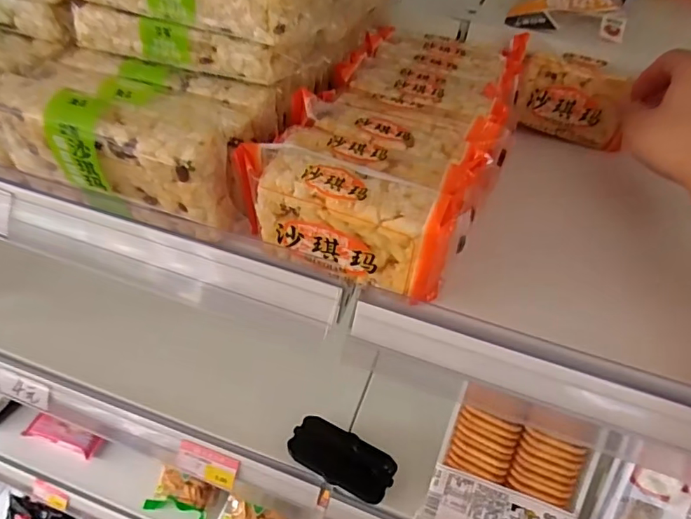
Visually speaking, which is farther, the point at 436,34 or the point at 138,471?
the point at 138,471

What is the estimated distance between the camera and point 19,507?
1.20 meters

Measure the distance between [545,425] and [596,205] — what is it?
207 mm

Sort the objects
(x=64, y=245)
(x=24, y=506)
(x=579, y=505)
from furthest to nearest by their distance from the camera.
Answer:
(x=24, y=506)
(x=579, y=505)
(x=64, y=245)

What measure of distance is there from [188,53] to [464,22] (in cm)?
28.3

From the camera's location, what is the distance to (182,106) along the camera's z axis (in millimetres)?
316

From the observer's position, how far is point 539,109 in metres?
0.47

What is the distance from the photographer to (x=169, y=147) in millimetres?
285

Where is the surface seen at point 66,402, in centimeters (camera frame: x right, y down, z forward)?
(-32.1, 16.5, 58.3)

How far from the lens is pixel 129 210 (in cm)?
34.2

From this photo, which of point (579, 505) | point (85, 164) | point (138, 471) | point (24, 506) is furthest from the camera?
point (24, 506)

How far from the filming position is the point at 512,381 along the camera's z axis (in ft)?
1.09

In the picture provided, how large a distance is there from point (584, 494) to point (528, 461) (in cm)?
5.6

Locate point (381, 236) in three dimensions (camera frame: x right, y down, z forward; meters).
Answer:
(0.020, -0.013, 0.281)

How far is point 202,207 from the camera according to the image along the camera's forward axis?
1.022 ft

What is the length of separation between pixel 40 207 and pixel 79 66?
0.11 m

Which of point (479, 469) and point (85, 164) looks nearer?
point (85, 164)

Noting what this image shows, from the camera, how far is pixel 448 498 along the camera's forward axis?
489 millimetres

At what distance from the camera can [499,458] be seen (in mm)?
480

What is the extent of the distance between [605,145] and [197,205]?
0.37m

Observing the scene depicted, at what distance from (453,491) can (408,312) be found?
263 mm

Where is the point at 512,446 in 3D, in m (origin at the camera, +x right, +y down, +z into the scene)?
(0.158, 0.177, 0.479)
